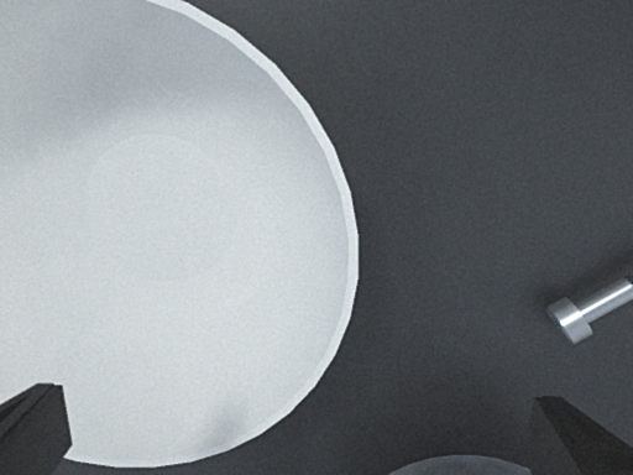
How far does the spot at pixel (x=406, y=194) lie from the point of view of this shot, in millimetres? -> Depth: 217 mm.
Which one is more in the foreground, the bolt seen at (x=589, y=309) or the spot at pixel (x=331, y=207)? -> The spot at pixel (x=331, y=207) is closest.
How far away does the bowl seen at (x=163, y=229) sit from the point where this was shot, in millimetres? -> It's roughly 220 mm from the lens.
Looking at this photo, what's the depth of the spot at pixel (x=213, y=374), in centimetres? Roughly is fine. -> Approximately 21 cm.
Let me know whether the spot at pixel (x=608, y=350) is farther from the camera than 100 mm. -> Yes.
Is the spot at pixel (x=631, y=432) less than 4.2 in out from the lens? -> No.
